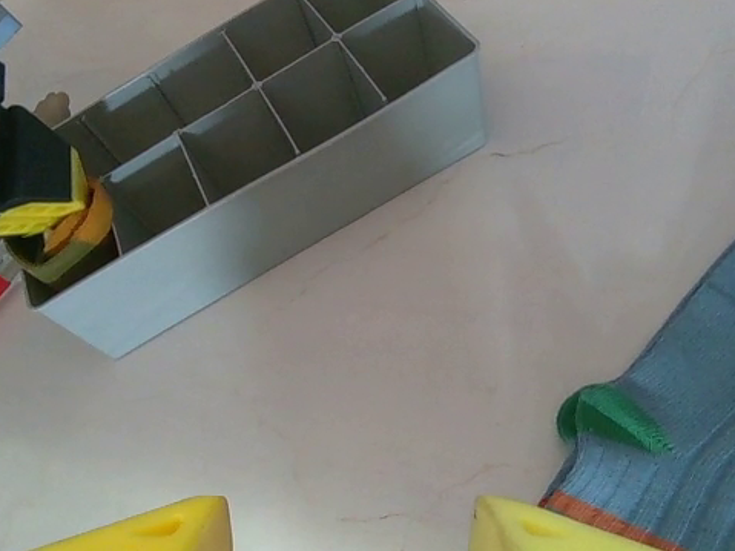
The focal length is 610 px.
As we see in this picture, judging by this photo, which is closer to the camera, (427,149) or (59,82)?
(427,149)

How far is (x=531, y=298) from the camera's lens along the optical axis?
35.4cm

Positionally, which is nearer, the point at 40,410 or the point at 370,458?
the point at 370,458

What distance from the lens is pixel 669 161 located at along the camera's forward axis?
1.235ft

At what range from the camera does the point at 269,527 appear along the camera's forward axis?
32.4cm

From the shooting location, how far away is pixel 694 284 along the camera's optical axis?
1.091ft

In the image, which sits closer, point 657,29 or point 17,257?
point 17,257

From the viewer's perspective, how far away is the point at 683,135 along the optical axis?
38.4 cm

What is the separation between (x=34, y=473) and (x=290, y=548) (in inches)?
7.59

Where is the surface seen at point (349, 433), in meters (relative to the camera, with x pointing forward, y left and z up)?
(0.340, 0.011, -0.090)

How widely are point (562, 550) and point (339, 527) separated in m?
0.264

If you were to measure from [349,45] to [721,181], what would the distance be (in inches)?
9.50

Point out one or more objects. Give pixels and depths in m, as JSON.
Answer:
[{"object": "striped sock", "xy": [714, 389], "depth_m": 0.293}]

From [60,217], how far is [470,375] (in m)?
0.247

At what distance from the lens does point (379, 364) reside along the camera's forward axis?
1.173 feet

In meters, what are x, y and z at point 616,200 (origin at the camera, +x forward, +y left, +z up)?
(0.373, -0.150, 0.045)

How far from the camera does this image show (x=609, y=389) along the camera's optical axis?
30.1cm

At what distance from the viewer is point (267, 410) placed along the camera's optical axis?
14.21 inches
